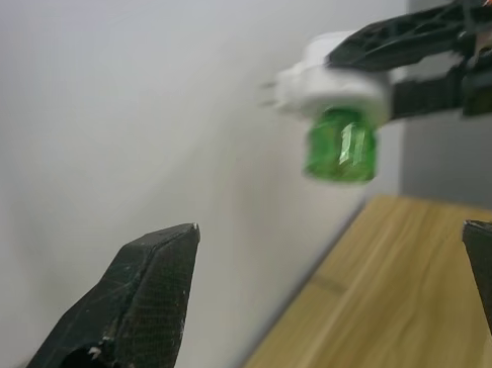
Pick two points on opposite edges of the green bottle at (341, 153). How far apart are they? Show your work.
Real size ≈ 4.1 cm
Opposite edges: (341, 107), (341, 181)
Size in pixels = 181 - 107 = 74 px
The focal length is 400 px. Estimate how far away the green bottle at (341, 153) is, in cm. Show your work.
Distance = focal length * real size / size in pixels = 400 * 4.1 / 74 = 22.2 cm
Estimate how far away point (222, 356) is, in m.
0.332
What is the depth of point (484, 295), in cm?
9.3
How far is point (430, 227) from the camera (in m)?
0.507
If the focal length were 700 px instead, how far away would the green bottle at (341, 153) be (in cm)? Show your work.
Distance = focal length * real size / size in pixels = 700 * 4.1 / 74 = 38.8 cm
